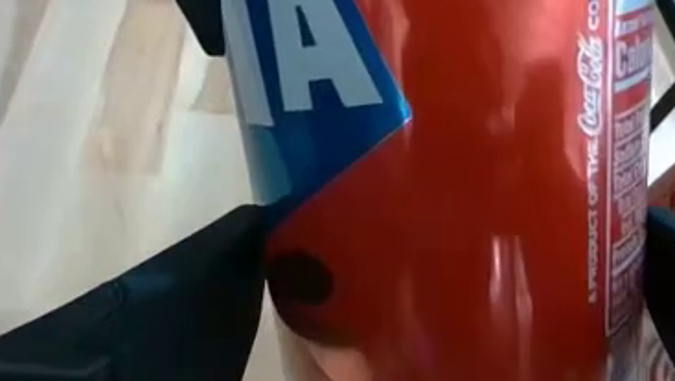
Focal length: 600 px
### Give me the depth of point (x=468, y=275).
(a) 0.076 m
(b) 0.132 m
a

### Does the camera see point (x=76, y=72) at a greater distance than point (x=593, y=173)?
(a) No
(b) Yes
b

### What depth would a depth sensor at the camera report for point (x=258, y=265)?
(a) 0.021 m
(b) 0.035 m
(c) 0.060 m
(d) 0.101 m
d

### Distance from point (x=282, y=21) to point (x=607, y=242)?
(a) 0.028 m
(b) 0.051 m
b

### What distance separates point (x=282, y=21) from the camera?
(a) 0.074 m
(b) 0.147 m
a

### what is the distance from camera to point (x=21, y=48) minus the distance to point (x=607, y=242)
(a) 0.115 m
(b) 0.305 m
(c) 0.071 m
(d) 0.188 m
b

